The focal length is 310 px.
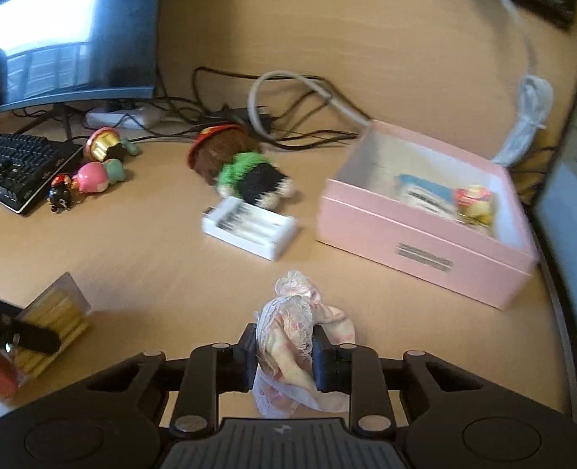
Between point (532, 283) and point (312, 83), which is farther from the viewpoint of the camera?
point (312, 83)

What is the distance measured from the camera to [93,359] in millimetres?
180

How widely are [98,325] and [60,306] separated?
4.9 cm

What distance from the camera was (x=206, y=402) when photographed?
62mm

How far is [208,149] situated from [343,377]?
288 mm

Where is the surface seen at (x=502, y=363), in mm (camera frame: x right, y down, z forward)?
(182, 104, 204)

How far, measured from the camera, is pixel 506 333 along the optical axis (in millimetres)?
227

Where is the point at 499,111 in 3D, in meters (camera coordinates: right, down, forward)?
(0.304, -0.187, 0.357)

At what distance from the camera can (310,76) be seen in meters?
0.419

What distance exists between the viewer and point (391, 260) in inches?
10.57

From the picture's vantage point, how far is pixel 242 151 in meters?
0.327

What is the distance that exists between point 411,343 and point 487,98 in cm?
36.7

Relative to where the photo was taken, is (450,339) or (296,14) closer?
(450,339)

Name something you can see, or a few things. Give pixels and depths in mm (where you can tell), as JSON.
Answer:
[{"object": "monitor", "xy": [60, 38]}, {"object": "plush doll", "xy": [240, 168], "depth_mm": 314}, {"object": "keyboard", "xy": [10, 168]}, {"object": "open pink box", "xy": [424, 243], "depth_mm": 242}, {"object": "white battery case", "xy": [249, 226], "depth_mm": 285}, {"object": "lacy pink-white cloth pouch", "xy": [293, 335], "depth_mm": 119}]

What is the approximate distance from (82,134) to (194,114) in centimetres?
22.4

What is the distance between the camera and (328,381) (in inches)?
3.55

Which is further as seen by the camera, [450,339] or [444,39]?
[444,39]

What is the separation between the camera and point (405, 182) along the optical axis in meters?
0.320
